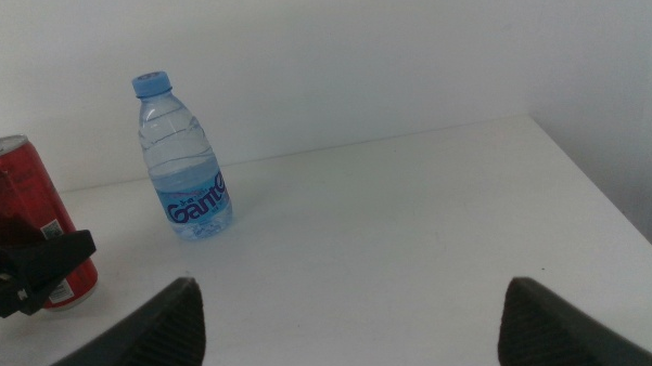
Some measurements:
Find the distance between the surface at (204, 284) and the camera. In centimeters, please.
43cm
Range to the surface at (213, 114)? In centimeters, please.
62cm
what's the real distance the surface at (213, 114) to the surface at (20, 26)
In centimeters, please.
24cm
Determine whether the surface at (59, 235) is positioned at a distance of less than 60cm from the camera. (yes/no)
yes
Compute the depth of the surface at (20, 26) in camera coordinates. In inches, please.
22in
